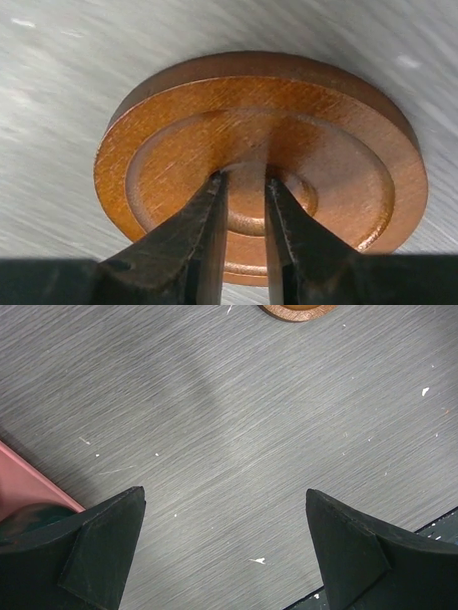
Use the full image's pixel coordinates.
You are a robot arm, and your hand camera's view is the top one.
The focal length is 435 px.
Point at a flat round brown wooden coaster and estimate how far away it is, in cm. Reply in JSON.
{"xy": [335, 138], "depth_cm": 12.8}
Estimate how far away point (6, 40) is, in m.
0.120
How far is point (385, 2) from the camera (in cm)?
10.5
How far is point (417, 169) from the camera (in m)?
0.134
